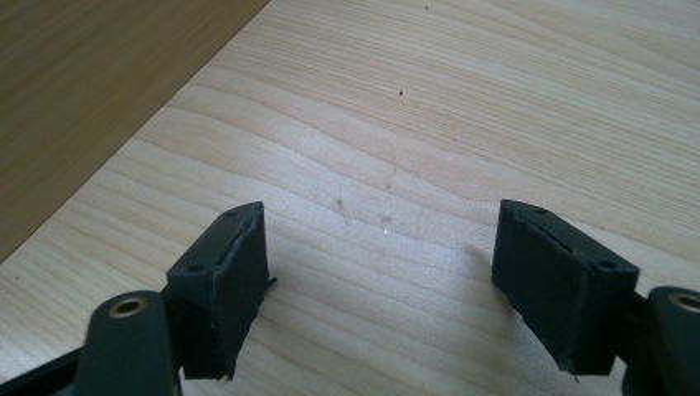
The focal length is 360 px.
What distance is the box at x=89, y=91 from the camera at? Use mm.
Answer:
In camera coordinates, the box at x=89, y=91 has a depth of 112 mm.
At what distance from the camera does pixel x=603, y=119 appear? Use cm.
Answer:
The distance from the camera to pixel x=603, y=119 is 13.5 cm.
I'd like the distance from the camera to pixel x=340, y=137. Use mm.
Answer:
The depth of pixel x=340, y=137 is 131 mm.
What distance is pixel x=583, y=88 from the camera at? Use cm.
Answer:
Measured from the camera, pixel x=583, y=88 is 14.4 cm away.
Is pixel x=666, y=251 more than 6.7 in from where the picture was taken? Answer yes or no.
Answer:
no
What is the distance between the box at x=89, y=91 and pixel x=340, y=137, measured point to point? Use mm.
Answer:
The distance from the box at x=89, y=91 to pixel x=340, y=137 is 81 mm.
